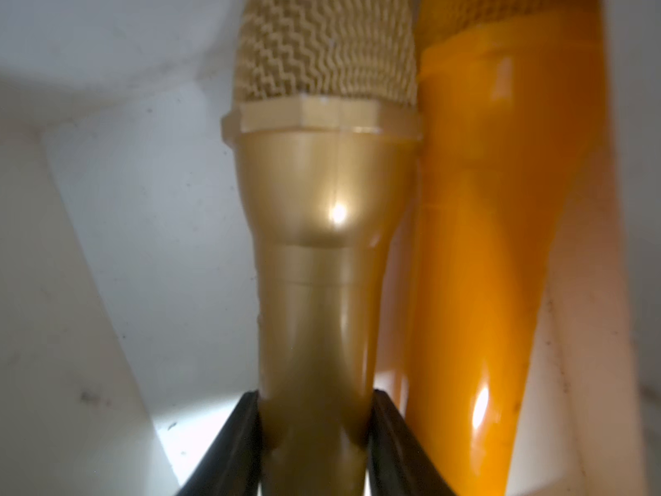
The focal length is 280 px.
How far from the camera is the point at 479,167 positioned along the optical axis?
2.76 inches

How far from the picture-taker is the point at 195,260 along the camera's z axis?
0.101 m

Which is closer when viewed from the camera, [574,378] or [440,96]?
[440,96]

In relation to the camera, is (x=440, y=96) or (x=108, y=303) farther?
(x=108, y=303)

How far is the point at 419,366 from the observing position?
8.4 cm

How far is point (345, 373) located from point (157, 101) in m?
0.102

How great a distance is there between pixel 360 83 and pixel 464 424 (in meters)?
0.086

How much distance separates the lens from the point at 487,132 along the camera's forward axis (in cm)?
6.8

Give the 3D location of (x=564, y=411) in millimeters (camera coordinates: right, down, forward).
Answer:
(100, 66, 128)

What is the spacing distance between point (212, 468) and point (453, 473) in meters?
0.066

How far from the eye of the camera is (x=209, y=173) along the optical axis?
9.8 cm

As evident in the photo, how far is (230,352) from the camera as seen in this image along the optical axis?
0.352ft

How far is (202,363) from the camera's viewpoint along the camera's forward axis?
106mm

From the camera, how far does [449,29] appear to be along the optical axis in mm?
67

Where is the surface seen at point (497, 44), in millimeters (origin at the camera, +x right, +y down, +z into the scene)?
(36, -41, 63)

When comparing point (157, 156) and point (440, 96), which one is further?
point (157, 156)

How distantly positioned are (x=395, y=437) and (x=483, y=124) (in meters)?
0.075
